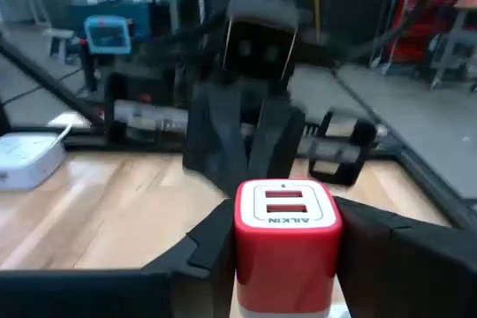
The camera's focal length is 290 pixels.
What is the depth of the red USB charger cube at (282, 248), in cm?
8.2
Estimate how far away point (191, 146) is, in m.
0.181
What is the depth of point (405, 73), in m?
4.013
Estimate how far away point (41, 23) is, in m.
4.095
